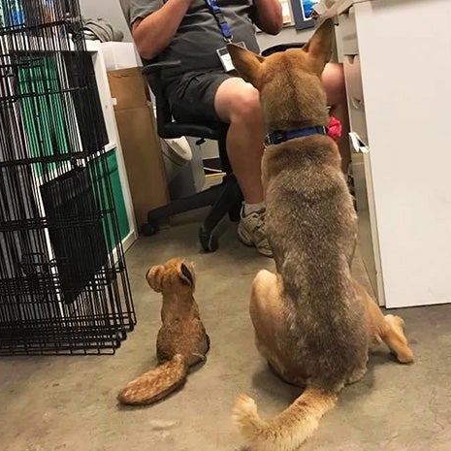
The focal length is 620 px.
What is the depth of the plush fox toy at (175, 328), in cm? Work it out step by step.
Edges: (182, 257), (147, 405)
Physical span ≈ 38.8 cm
Span in pixels = √((182 - 147)² + (405 - 257)²) = 152 px
Distance from the camera = focal length · physical span / span in pixels = 620 · 38.8 / 152 = 158.3 cm
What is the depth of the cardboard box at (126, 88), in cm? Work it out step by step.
Edges: (125, 68), (131, 108)
Physical span ≈ 19.3 cm
Span in pixels = √((131 - 125)² + (108 - 68)²) = 40 px
Distance from the camera = focal length · physical span / span in pixels = 620 · 19.3 / 40 = 299.1 cm
